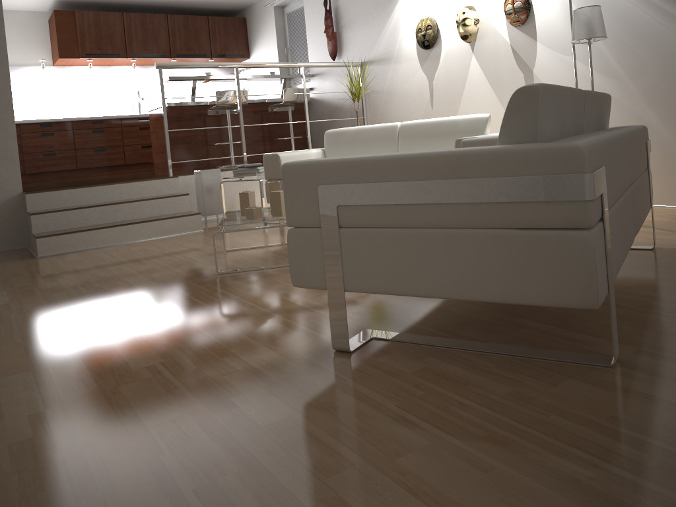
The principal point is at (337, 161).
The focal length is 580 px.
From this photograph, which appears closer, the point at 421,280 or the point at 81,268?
the point at 421,280

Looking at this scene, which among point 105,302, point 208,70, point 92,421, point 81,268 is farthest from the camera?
point 208,70

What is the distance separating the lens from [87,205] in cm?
456

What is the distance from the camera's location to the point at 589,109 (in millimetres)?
2232

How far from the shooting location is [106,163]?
7848 mm

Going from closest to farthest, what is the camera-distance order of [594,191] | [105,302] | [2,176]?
[594,191] → [105,302] → [2,176]

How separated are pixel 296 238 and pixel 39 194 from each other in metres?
3.53

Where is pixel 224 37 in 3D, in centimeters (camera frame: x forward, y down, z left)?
(880, -188, 172)

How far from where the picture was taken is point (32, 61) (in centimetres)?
797

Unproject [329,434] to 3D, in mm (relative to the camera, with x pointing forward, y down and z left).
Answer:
(1250, 591, 18)

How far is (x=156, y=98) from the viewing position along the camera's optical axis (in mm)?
8854

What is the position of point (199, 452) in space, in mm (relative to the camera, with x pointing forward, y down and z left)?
(1221, 616, 294)

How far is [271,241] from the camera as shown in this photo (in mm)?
3884

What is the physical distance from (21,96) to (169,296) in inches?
257

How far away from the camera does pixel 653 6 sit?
378 cm

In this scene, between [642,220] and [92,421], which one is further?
[642,220]

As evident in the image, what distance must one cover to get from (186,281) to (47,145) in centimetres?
553

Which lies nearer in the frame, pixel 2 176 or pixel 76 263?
pixel 76 263

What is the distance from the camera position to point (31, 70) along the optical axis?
26.1ft

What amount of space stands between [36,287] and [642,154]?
3043 millimetres

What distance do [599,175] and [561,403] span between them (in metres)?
0.53

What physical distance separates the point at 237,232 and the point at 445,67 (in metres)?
2.50

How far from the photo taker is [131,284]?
292 cm
